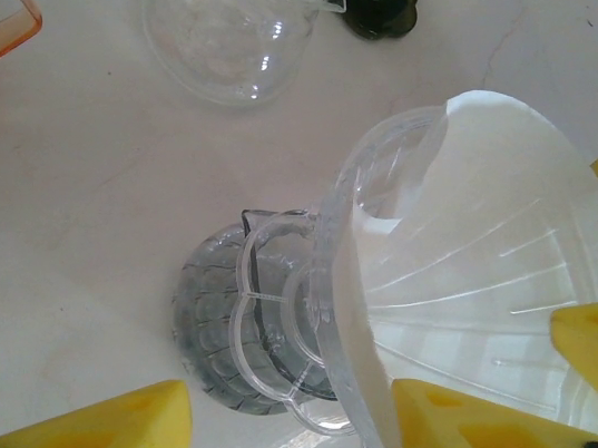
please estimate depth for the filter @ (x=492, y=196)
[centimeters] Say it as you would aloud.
fourteen centimetres
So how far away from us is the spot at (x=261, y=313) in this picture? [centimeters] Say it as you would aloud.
seventeen centimetres
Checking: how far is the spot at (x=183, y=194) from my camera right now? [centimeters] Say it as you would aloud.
twenty-six centimetres
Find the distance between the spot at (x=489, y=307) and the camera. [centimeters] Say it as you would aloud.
fifteen centimetres
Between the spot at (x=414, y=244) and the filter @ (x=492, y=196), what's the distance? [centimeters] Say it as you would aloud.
three centimetres
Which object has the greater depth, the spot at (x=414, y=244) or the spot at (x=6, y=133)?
the spot at (x=6, y=133)
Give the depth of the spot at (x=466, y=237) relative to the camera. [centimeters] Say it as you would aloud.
fifteen centimetres
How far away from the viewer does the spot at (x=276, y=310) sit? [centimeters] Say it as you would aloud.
seventeen centimetres
